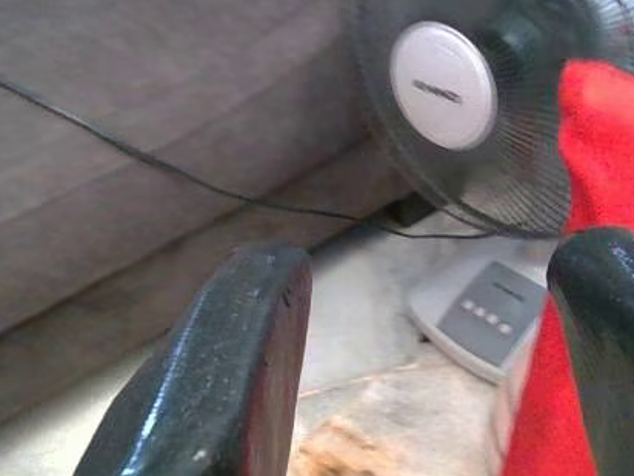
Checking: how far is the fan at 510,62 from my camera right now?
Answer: The depth is 44.2cm.
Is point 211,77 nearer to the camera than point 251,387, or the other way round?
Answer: Point 251,387 is nearer the lens.
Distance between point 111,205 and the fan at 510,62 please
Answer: Roughly 37.2cm.
